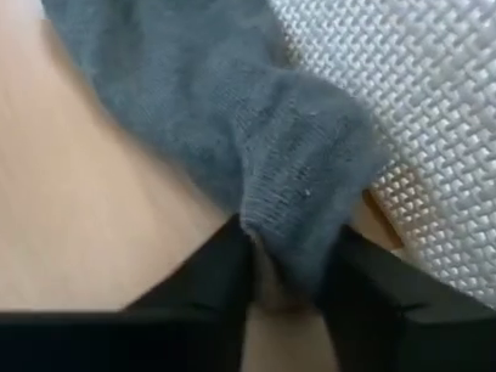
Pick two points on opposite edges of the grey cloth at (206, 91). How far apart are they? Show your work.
Physical span ≈ 5.6 cm
Edge pixels: (146, 143), (280, 29)
Span in the image = sqrt((280 - 146)^2 + (143 - 29)^2) = 176 px
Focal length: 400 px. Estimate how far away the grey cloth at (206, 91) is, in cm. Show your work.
Distance from the camera = focal length * physical span / span in the image = 400 * 5.6 / 176 = 12.7 cm
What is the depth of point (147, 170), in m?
0.11
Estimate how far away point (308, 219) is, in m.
0.09
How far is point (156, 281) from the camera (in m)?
0.10
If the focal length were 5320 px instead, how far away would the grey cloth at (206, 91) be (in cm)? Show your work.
Distance from the camera = focal length * physical span / span in the image = 5320 * 5.6 / 176 = 169.3 cm
